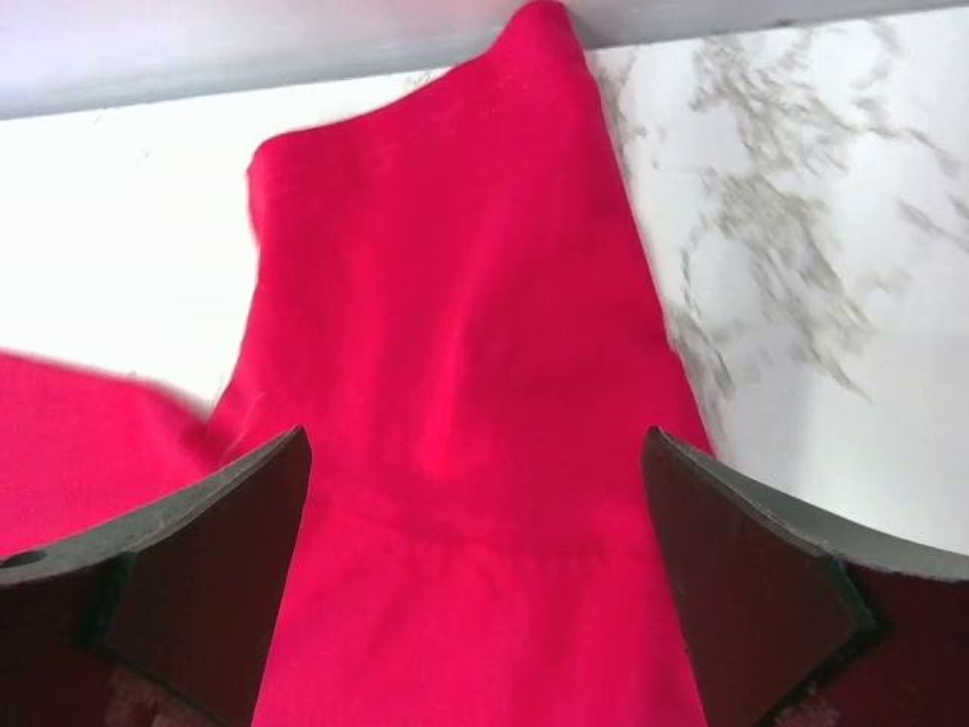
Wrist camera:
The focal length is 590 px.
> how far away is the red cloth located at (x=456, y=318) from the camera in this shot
roughly 208 mm
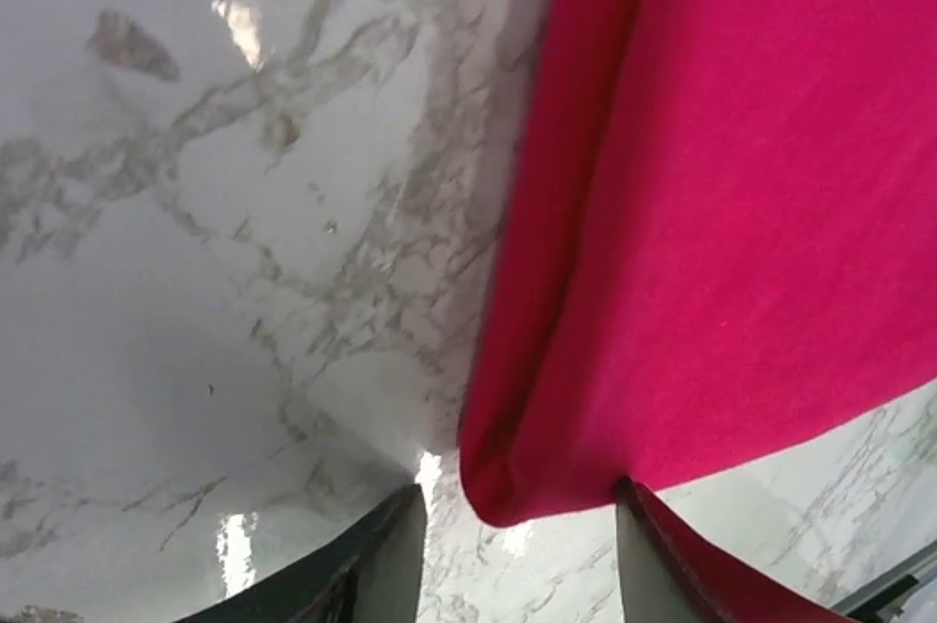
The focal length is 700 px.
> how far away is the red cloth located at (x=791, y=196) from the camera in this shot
roughly 141 mm
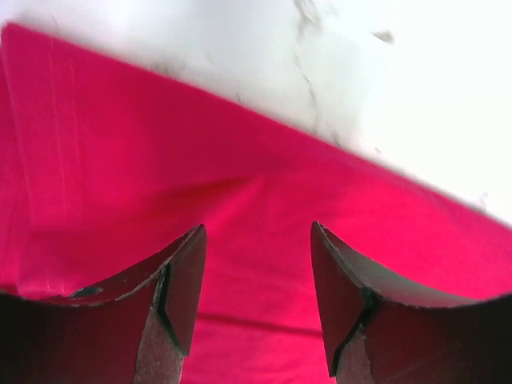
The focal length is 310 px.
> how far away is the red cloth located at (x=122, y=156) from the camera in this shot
roughly 149 mm
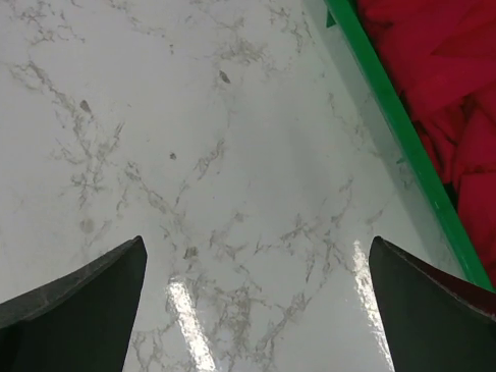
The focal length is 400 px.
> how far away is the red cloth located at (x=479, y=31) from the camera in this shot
roughly 264 mm
